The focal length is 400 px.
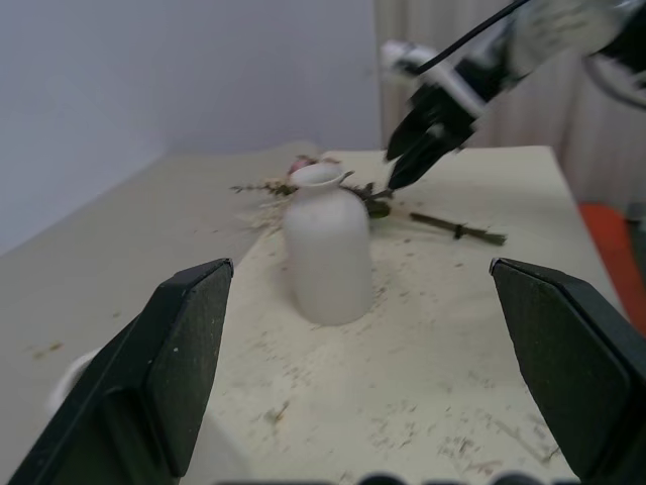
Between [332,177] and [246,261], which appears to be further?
[246,261]

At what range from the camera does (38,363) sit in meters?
0.374

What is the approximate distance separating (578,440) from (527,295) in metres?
0.028

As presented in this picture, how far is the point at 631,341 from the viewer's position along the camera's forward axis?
0.208ft

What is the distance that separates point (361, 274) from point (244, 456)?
167 mm

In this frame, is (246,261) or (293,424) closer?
(293,424)

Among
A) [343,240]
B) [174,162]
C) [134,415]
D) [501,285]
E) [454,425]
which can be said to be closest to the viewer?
[134,415]

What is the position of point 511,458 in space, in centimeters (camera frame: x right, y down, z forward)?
(11.6, 13.1, 24.3)

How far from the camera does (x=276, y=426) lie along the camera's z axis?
28.5 cm

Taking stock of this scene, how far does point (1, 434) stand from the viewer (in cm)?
31.0

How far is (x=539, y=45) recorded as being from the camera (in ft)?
1.136

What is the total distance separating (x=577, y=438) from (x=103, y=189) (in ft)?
2.692

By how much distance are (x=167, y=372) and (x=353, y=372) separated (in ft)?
0.882

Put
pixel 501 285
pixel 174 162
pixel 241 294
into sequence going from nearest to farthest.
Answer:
1. pixel 501 285
2. pixel 241 294
3. pixel 174 162

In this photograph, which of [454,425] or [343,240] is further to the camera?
[343,240]

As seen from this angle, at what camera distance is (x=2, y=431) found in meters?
0.312

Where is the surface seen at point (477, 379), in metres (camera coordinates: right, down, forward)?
(0.115, 0.099, 0.295)

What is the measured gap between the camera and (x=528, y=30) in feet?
1.120

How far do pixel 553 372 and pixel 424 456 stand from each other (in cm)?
20.6

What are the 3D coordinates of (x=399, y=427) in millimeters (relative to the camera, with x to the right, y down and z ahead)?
(52, 124, 271)

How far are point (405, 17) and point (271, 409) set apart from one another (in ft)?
4.390

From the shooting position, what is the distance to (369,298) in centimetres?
36.9

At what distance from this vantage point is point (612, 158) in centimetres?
129.0
